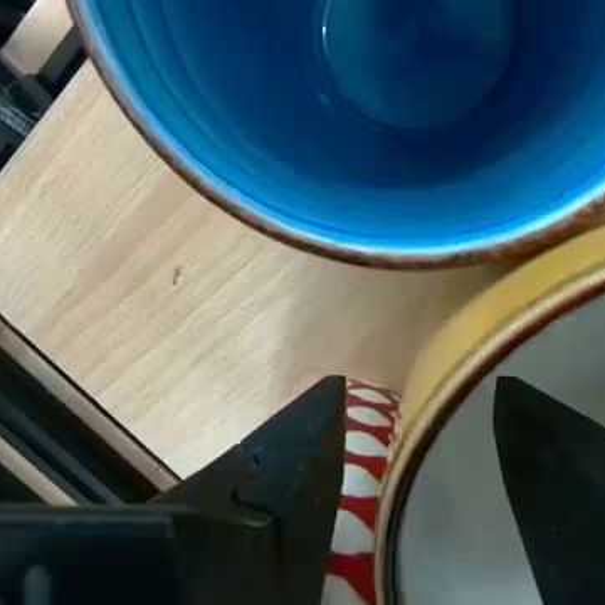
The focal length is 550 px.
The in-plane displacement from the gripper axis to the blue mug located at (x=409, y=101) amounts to 1 millimetre to the left and 58 millimetres up.
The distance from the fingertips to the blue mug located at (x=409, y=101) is 96 millimetres.
